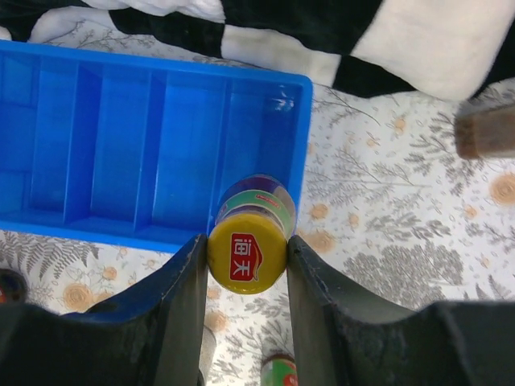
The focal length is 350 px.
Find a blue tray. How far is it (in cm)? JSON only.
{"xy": [121, 136], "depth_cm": 44.0}
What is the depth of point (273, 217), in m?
0.146
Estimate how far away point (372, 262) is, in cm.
44.4
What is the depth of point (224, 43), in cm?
41.6
